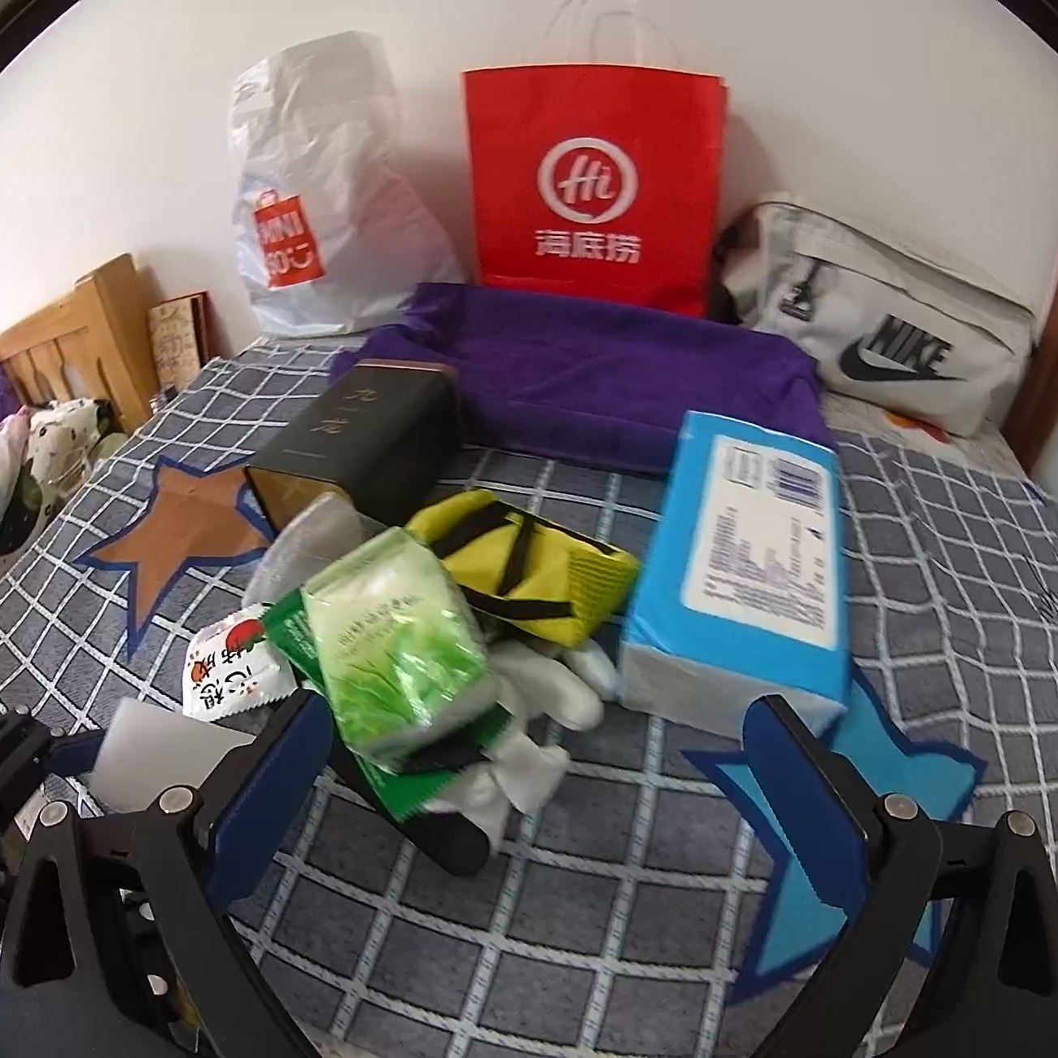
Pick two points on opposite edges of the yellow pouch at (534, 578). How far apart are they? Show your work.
Real span ≈ 10.6 cm
Edges: (408, 522), (614, 614)
Apparent span = √((614 - 408)² + (614 - 522)²) = 226 px
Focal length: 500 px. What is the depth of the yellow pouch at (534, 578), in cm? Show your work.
Depth = focal length × real span / apparent span = 500 × 10.6 / 226 = 23.5 cm
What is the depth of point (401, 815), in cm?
14.5
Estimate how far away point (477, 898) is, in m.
0.16
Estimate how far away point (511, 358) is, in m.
0.41
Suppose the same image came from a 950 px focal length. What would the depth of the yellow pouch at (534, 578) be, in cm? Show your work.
Depth = focal length × real span / apparent span = 950 × 10.6 / 226 = 44.6 cm
